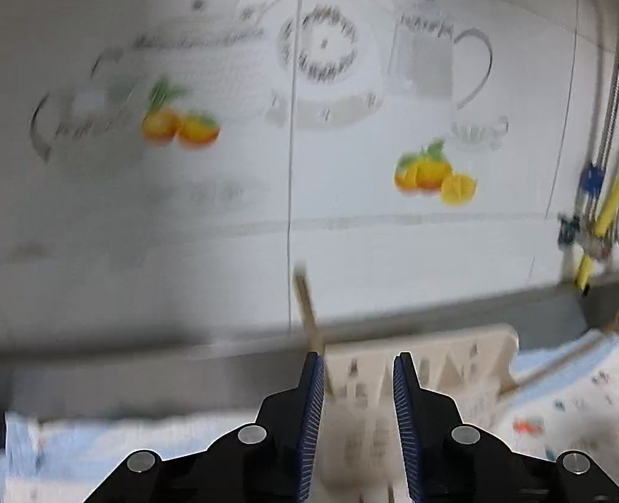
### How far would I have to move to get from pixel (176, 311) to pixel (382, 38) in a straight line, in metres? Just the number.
0.317

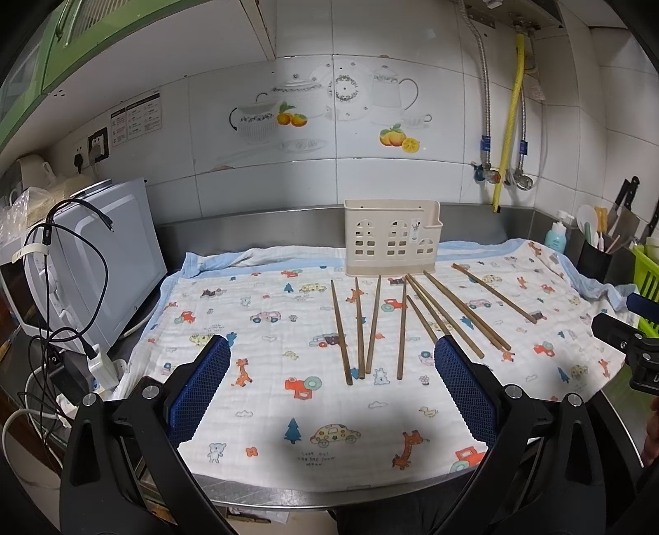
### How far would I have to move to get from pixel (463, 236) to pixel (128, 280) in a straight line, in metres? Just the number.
0.798

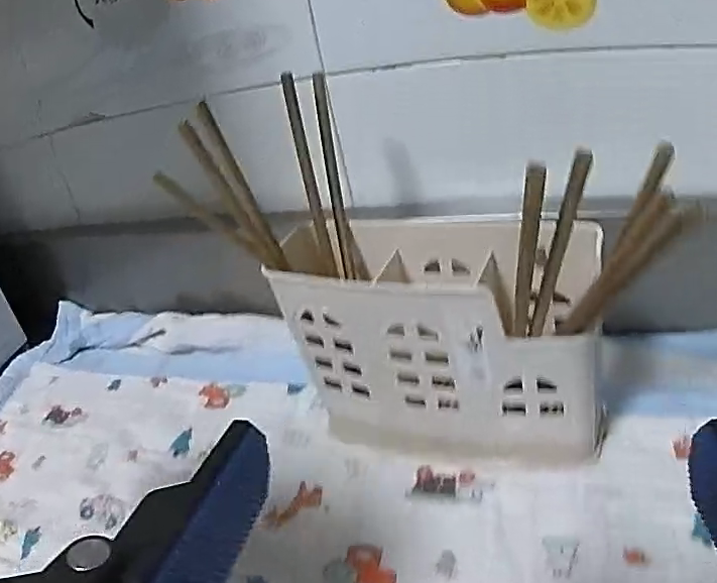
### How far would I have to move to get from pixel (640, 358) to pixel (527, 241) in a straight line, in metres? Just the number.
0.236

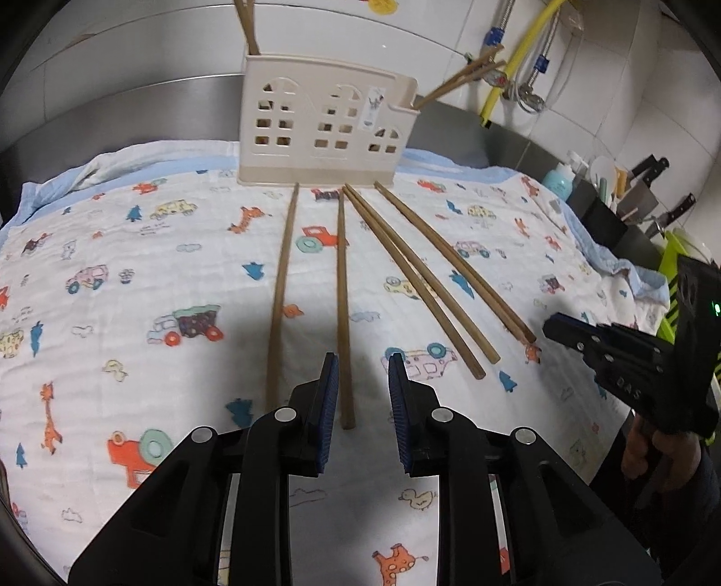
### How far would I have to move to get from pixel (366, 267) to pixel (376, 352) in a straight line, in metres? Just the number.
0.076

